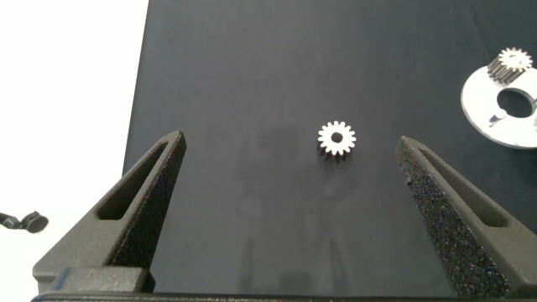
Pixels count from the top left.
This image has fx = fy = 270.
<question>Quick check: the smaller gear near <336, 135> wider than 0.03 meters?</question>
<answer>Yes.</answer>
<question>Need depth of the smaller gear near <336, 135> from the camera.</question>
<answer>379 millimeters.</answer>
